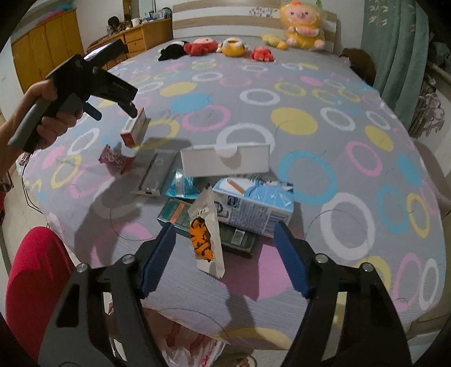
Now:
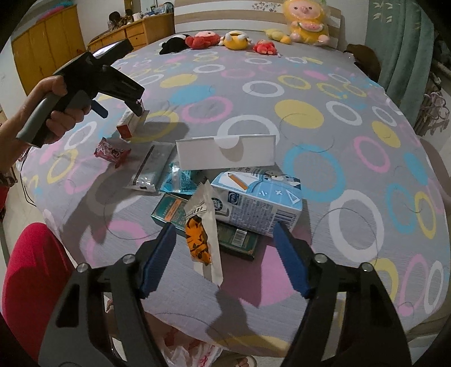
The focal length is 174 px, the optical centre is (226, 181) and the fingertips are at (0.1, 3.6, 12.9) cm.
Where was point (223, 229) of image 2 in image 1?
[224, 229]
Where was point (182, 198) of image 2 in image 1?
[186, 202]
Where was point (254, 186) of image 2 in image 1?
[251, 190]
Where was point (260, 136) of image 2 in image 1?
[256, 146]
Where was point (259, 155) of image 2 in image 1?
[255, 163]
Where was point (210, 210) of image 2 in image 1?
[212, 212]
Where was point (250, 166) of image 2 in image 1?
[247, 172]
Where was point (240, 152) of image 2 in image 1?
[239, 161]
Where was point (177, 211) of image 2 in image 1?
[181, 214]
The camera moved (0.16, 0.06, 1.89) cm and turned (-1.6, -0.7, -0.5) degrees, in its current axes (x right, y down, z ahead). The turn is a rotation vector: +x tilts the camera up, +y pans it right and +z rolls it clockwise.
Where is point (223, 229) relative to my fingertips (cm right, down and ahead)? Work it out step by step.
Match in image 1: (224, 229)
Lens distortion: small
With the camera's turn undone = (224, 229) rotated by (1.6, 0.7, 0.5) degrees = (226, 224)
Parallax in y = 224 - 229 = -5 px, too small to triangulate
Depth: about 16.4 cm
Right of the camera: about -0.2 cm
Down from the camera: about 4.7 cm
Offset = (right, down, depth) - fingertips = (-0.2, 4.7, 16.4) - (0.1, 3.6, 12.9) = (-0.3, 1.1, 3.5) cm
Would closing now pinch that exact spot? no
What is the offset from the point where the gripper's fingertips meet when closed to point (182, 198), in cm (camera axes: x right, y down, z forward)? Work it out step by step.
Match in image 1: (186, 202)
Lens distortion: small
With the camera's turn undone = (186, 202) rotated by (1.6, 0.7, 0.5) degrees = (188, 197)
Parallax in x = 188 - 182 = 6 px, too small to triangulate
Depth: about 18.7 cm
Right of the camera = (x - centre x) * depth / focal length = (182 - 226) * 18.7 / 174 = -4.7 cm
Down from the camera = (y - centre y) * depth / focal length = (198 - 181) * 18.7 / 174 = 1.8 cm
Offset = (right, down, depth) - fingertips = (-4.7, 1.8, 18.7) - (0.1, 3.6, 12.9) = (-4.8, -1.8, 5.8) cm
Would closing now pinch that exact spot? no
